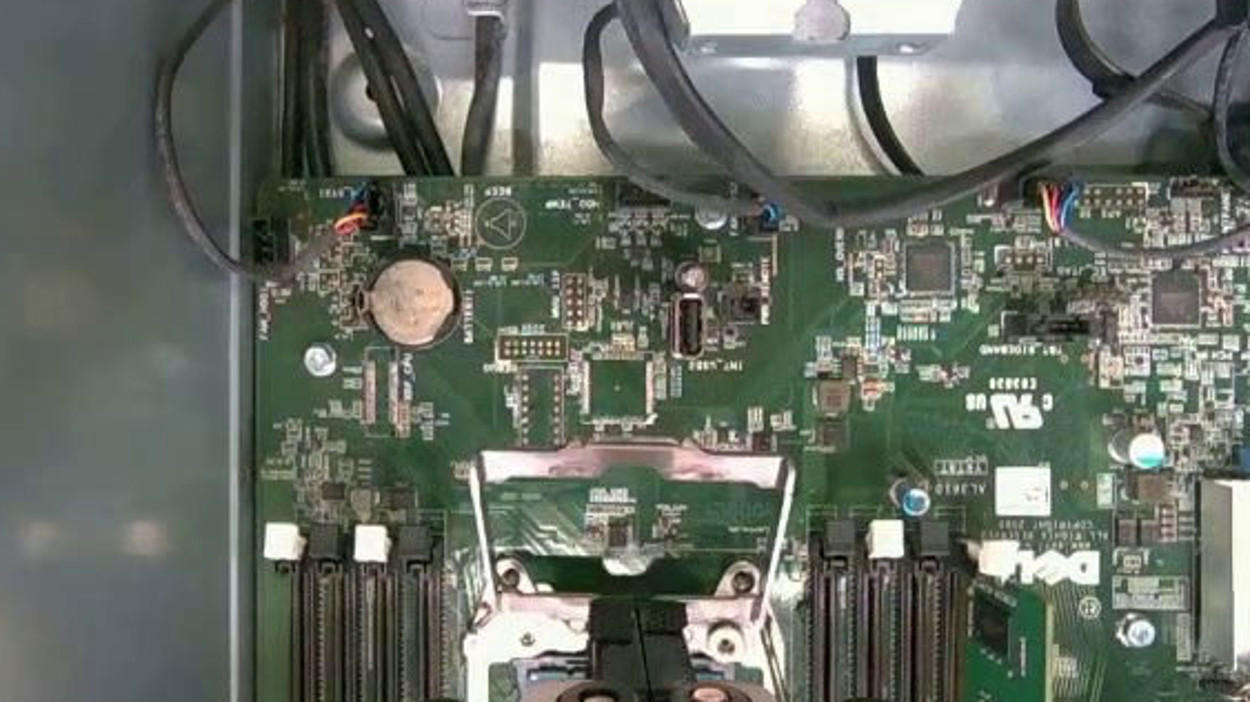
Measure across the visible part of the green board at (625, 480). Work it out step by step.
Actual span ≈ 22.5 cm
Edges: (256, 465), (1195, 504)
Span in the image = √((1195 - 256)² + (504 - 465)²) = 940 px
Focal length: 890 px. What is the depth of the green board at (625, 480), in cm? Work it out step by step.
Distance = focal length × actual span / span in the image = 890 × 22.5 / 940 = 21.3 cm
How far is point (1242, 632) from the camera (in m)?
0.195
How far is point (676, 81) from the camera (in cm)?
14.9
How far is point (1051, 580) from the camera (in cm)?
20.7
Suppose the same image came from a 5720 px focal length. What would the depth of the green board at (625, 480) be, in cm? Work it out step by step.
Distance = focal length × actual span / span in the image = 5720 × 22.5 / 940 = 136.9 cm
